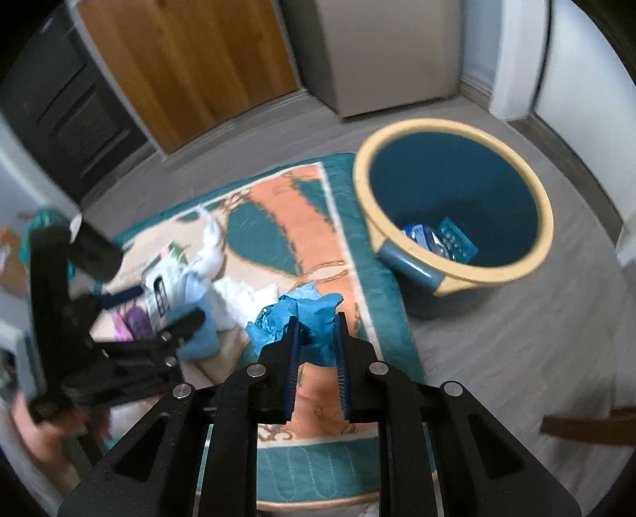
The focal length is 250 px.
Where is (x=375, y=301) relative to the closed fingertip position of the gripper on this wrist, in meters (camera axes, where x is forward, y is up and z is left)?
(0.091, 0.001, -0.051)

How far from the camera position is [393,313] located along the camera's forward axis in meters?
0.213

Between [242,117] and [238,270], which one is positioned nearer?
[238,270]

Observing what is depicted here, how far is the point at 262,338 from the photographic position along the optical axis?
13.9cm

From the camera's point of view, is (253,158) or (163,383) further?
(253,158)

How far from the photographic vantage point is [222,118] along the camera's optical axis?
2.491 ft

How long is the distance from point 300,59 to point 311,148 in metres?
0.411

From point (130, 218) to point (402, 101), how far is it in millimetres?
1158

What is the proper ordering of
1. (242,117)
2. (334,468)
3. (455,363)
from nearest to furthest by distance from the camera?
(334,468), (455,363), (242,117)

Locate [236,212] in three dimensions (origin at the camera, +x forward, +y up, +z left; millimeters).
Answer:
(316, 69, 112)

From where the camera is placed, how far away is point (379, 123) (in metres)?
0.714

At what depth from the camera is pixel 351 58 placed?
1.725 feet

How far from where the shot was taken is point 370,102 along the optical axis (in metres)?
0.681

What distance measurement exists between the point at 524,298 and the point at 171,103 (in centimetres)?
118.2

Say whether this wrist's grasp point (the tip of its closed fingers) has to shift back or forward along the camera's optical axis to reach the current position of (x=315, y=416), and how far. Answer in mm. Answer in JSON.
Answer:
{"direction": "forward", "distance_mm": 52}

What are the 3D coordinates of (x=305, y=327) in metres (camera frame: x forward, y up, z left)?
(0.120, -0.032, 0.007)

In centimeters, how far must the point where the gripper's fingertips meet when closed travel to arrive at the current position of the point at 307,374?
9.9

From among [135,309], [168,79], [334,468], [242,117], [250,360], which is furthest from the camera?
[242,117]

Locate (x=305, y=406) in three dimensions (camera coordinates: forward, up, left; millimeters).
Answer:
(187, -125, 11)

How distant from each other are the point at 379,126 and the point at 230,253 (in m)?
0.680

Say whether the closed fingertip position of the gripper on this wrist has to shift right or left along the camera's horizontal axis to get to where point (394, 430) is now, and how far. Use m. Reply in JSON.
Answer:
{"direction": "right", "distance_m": 0.018}

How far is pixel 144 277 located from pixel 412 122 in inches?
17.37

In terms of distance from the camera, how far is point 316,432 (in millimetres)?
175

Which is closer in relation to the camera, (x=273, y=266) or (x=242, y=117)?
(x=273, y=266)

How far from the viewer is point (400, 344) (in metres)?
0.199

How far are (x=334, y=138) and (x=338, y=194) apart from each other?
20.91 inches

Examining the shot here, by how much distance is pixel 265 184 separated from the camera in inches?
12.68
